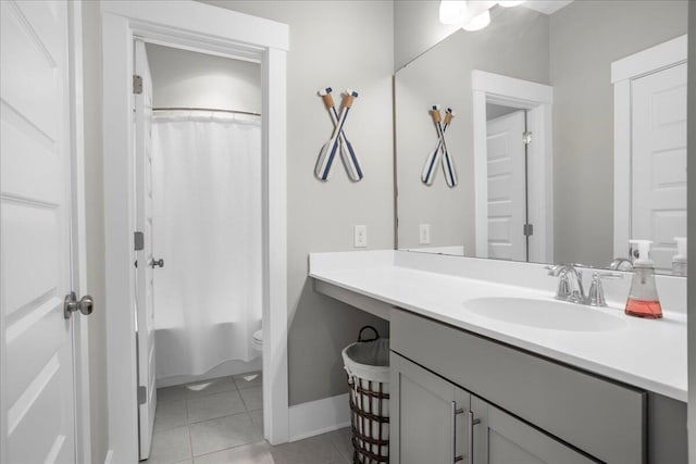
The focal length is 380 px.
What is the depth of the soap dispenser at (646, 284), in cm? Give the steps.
Endpoints: (643, 239), (643, 317)
Physical span ≈ 21.0 cm
Apparent span = 317 − 239 = 78 px
Depth = focal length × physical span / apparent span = 380 × 21.0 / 78 = 102.3 cm
